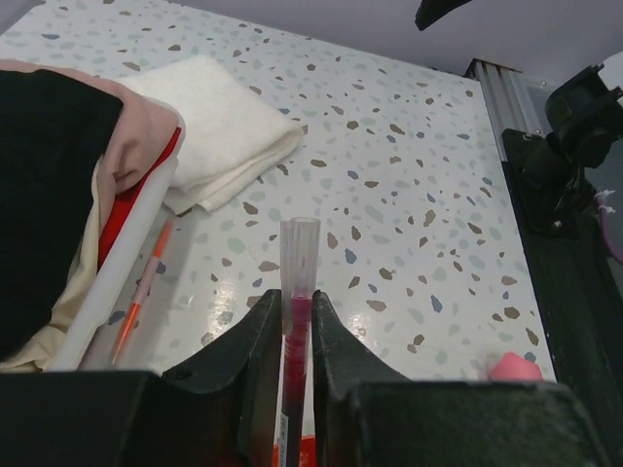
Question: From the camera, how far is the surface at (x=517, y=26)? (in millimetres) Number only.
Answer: 651

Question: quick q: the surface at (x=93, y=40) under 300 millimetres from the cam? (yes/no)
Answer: No

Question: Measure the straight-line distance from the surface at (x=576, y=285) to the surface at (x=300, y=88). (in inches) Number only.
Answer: 17.6

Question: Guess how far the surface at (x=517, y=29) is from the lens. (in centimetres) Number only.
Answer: 65.6

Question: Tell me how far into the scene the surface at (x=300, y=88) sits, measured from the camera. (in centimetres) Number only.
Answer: 55.7

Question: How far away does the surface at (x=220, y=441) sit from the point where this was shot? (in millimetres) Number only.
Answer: 54

